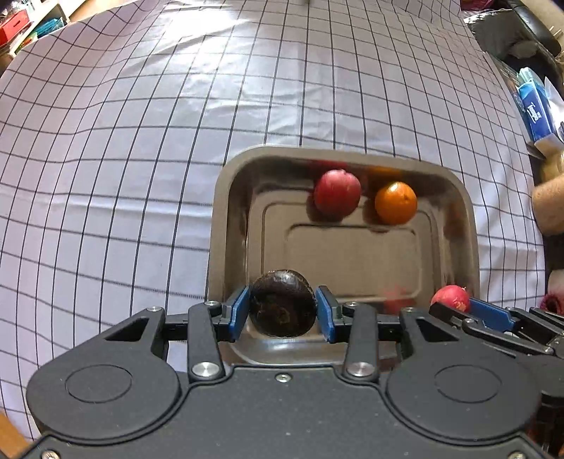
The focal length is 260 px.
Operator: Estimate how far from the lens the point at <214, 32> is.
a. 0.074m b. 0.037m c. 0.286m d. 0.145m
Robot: c
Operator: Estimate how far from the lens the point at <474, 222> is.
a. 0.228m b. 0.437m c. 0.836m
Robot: a
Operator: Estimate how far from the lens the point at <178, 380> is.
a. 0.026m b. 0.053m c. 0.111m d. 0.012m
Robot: b
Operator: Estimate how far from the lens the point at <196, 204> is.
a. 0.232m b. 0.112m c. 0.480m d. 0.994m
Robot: a
